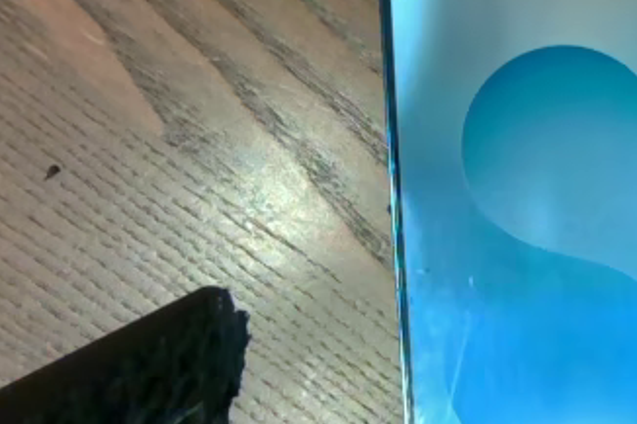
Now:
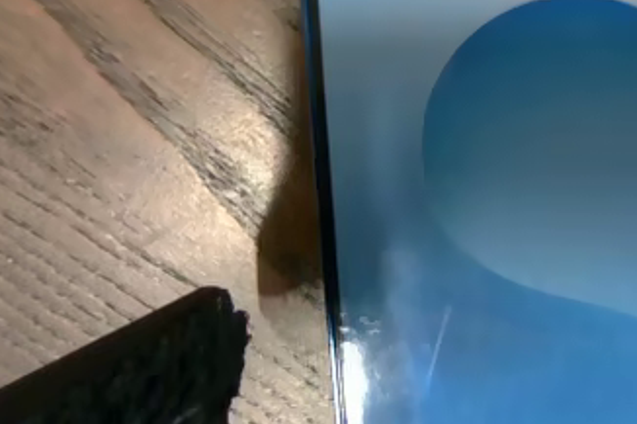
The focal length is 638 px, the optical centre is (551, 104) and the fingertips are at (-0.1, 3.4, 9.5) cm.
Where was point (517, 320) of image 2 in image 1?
[526, 269]
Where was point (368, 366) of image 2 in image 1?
[424, 307]
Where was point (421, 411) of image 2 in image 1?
[458, 339]
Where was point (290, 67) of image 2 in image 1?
[370, 97]
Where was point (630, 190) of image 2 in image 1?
[601, 176]
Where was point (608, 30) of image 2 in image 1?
[584, 67]
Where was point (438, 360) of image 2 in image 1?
[472, 300]
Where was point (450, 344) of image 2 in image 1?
[479, 287]
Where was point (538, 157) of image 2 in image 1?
[539, 153]
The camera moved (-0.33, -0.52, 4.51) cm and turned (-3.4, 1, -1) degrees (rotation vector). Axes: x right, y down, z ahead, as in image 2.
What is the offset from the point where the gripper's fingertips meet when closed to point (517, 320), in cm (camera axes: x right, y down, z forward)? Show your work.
Match in image 1: (526, 269)
Lens distortion: small
Corrected for the turn = (526, 269) rotated by (3.4, -1, 1) degrees = (513, 229)
Disparity in y = 229 - 320 = -91 px
Pixels from centre = 229 - 104 = 125 px
Depth = (focal length · move down - pixels from centre · move ahead) / disparity = (638 · (-0.52) - 125 · 4.51) / (-91) = (-331.76 - 563.75) / (-91) = -895.51 / (-91) = 9.8 cm
Right of the camera = (x - centre x) · depth / focal length = (517 - 551) · 9.8 / 638 = -0.5 cm
Down from the camera = (y - centre y) · depth / focal length = (320 - 104) · 9.8 / 638 = 3.3 cm
From the fingertips = (right, down, depth) - fingertips = (-0.5, 3.3, 9.8) - (-0.1, 3.4, 9.5) = (-0.4, -0.1, 0.3) cm
Between the fingers? yes
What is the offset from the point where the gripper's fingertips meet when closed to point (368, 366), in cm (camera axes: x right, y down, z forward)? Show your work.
Match in image 1: (424, 307)
Lens distortion: small
Corrected for the turn = (424, 307) rotated by (3.4, -1, 1) degrees = (411, 264)
Disparity in y = 264 - 366 = -102 px
Pixels from centre = 264 - 104 = 160 px
Depth = (focal length · move down - pixels from centre · move ahead) / disparity = (638 · (-0.52) - 160 · 4.51) / (-102) = (-331.76 - 721.6) / (-102) = -1053.36 / (-102) = 10.3 cm
Right of the camera = (x - centre x) · depth / focal length = (368 - 551) · 10.3 / 638 = -3.0 cm
Down from the camera = (y - centre y) · depth / focal length = (366 - 104) · 10.3 / 638 = 4.2 cm
From the fingertips = (right, down, depth) - fingertips = (-3.0, 4.2, 10.3) - (-0.1, 3.4, 9.5) = (-2.9, 0.8, 0.8) cm
Between the fingers? maybe
